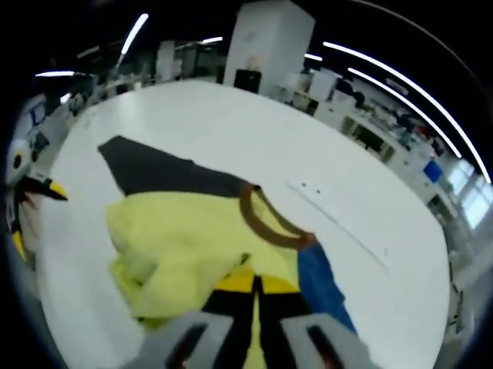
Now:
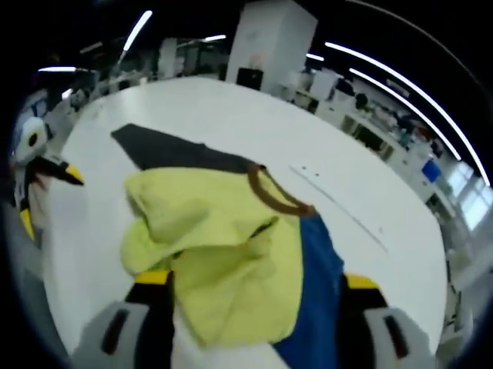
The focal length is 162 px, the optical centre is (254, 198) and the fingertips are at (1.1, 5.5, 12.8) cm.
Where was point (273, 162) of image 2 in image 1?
[269, 179]
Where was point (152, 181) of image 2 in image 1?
[134, 210]
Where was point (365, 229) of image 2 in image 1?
[369, 253]
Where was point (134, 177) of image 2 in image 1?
[115, 205]
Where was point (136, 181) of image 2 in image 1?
[117, 210]
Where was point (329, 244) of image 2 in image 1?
[329, 278]
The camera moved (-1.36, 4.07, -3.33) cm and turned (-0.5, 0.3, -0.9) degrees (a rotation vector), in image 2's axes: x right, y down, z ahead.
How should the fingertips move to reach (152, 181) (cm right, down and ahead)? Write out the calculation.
In image 1: (134, 210)
Lens distortion: too large to triangulate
Depth ≈ 22.1 cm
Right of the camera ≈ -16.2 cm
Down from the camera ≈ -2.7 cm
From the fingertips = (right, down, depth) - fingertips = (-16.2, -2.7, 22.1) - (1.1, 5.5, 12.8) = (-17.3, -8.2, 9.3) cm
Between the fingers? no
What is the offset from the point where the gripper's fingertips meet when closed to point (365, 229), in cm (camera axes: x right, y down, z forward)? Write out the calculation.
In image 1: (369, 253)
Lens distortion: too large to triangulate
Depth ≈ 27.4 cm
Right of the camera ≈ 23.1 cm
Down from the camera ≈ 6.4 cm
From the fingertips = (right, down, depth) - fingertips = (23.1, 6.4, 27.4) - (1.1, 5.5, 12.8) = (22.0, 0.9, 14.6) cm
Between the fingers? no
